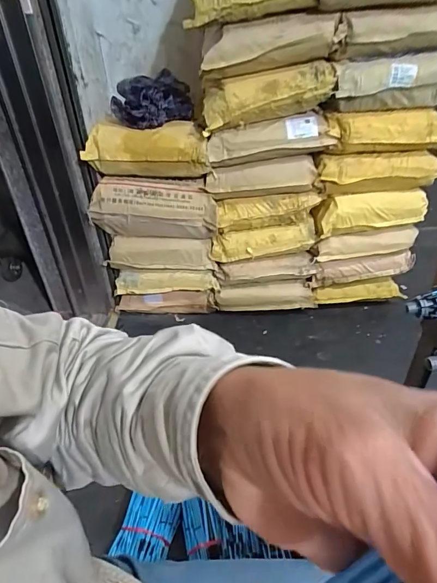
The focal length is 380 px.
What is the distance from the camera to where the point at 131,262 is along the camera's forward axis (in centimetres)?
144.6

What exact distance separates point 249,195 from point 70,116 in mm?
643

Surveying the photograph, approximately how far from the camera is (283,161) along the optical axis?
4.339 ft

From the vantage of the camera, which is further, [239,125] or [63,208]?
[63,208]

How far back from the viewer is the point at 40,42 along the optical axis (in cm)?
106.2

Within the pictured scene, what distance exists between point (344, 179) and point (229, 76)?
0.52 meters

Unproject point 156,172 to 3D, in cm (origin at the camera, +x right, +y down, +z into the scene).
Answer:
(-21.5, -41.2, 131.3)

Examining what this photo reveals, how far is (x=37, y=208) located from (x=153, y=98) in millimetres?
562

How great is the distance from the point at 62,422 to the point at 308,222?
1278 mm

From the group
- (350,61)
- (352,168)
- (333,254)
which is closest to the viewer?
(350,61)

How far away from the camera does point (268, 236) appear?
1.44 metres

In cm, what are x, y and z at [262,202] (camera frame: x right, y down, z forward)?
(16.2, -32.8, 139.0)

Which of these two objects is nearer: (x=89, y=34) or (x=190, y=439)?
(x=190, y=439)

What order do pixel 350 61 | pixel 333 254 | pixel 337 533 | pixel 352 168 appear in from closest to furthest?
pixel 337 533, pixel 350 61, pixel 352 168, pixel 333 254

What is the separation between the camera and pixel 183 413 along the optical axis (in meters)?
0.14

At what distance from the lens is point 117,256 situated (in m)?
1.44

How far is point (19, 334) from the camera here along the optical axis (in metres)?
0.22

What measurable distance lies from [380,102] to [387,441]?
1348 millimetres

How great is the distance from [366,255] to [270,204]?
1.435ft

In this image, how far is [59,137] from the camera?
3.953 feet

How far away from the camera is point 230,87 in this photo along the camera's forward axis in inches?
48.68

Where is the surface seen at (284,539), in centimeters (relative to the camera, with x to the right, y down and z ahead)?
(2.2, 8.2, 12.5)

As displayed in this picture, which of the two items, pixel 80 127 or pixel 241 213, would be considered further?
pixel 241 213
